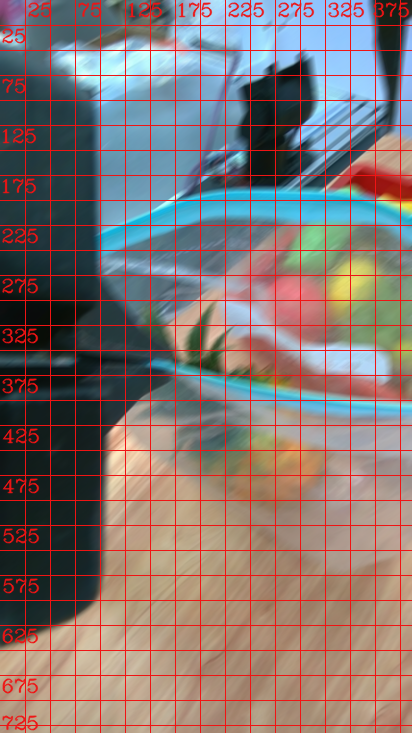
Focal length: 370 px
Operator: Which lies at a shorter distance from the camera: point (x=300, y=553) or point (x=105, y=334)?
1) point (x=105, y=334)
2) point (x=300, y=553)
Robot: 1
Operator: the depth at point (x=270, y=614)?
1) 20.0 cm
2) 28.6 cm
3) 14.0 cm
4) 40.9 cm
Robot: 2
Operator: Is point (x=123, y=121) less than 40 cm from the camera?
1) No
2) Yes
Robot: 1
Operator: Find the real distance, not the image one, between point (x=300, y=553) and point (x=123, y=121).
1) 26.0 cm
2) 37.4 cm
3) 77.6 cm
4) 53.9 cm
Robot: 3
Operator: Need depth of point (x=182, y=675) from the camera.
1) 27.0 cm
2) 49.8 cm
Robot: 1
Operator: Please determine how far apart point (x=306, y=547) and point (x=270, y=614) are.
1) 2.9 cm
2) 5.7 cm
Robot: 2
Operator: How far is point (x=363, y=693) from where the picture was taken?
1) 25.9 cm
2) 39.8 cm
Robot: 1
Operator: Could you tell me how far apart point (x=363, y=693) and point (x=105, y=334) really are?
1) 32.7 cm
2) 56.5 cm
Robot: 1
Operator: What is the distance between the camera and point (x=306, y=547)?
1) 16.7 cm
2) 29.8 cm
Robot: 2
